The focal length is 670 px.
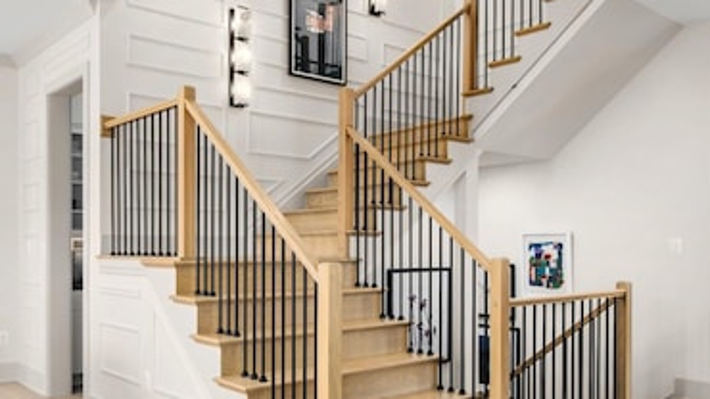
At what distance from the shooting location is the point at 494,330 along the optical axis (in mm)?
3669

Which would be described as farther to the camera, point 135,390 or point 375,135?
point 375,135

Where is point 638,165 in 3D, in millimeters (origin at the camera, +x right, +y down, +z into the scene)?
(2450, -283, 5898)

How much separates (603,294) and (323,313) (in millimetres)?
2513

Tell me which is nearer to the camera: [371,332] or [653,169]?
[371,332]

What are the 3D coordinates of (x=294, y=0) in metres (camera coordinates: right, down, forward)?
(-0.53, -1.73, 5.96)

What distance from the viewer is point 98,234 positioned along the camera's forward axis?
479 centimetres

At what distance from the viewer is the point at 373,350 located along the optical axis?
4171 millimetres

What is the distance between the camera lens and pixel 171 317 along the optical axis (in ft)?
12.6

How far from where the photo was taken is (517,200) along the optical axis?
7030 millimetres

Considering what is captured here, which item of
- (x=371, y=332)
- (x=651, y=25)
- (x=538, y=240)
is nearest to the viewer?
(x=371, y=332)

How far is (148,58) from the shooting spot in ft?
16.6

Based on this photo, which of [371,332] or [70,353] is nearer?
[371,332]

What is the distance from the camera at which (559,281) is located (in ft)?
21.5

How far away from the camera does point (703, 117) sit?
5.46 meters

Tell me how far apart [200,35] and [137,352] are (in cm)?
257

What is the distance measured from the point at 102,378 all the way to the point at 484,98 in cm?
374

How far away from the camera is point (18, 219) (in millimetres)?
6118

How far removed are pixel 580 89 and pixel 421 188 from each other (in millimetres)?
1620

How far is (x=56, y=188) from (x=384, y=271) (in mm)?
2901

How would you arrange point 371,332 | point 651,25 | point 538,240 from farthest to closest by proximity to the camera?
point 538,240 > point 651,25 > point 371,332

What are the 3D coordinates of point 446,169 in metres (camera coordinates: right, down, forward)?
(0.76, -0.24, 5.64)

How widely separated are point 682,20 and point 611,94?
84 cm
